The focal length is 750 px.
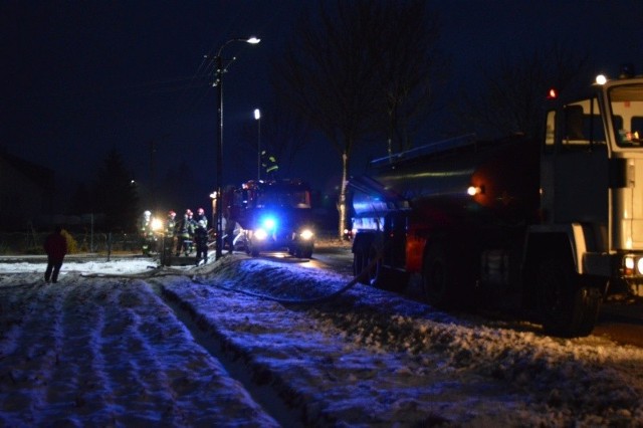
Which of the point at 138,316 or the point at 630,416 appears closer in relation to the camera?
the point at 630,416

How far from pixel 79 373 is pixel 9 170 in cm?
6587

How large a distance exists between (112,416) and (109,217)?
6796cm

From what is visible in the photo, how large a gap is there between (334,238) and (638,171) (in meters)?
41.1

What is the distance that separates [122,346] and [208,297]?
19.0 ft

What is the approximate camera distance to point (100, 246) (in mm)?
41125

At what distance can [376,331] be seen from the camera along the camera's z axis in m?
10.8

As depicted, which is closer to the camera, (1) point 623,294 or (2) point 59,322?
(1) point 623,294

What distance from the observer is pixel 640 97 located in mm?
9352

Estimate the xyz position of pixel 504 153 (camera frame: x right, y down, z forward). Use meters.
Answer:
(3.01, -1.00, 12.28)

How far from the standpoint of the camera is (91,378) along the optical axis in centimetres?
826

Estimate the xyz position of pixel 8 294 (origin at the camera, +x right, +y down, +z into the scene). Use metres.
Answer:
(-7.20, 1.86, 17.19)

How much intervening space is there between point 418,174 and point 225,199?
1991 centimetres

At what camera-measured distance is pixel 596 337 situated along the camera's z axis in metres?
10.1

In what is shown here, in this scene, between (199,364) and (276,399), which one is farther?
(199,364)

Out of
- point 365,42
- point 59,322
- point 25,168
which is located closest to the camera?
point 59,322

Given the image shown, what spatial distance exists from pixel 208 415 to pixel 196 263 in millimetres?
21346

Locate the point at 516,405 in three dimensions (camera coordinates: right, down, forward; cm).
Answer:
(167, 164, 640)

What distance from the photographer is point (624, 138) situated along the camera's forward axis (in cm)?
899

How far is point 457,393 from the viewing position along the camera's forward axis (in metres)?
7.00

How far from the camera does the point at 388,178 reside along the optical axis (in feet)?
56.7

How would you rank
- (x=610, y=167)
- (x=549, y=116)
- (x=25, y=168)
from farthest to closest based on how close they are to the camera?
1. (x=25, y=168)
2. (x=549, y=116)
3. (x=610, y=167)

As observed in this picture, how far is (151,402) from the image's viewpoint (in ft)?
23.8
